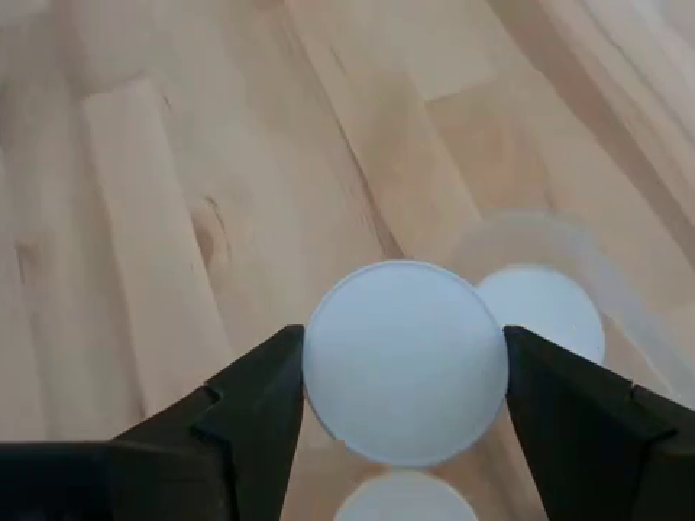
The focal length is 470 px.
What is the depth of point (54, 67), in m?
0.281
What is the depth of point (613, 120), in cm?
24.9
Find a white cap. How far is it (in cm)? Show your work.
Location: (404, 345)
Opposite edges: (405, 261), (405, 465)
Size in pixels = 465 - 261 = 204 px
Actual size ≈ 4.3 cm
Distance from the camera = focal length · actual size / size in pixels = 470 · 4.3 / 204 = 9.9 cm
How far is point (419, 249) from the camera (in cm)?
23.1
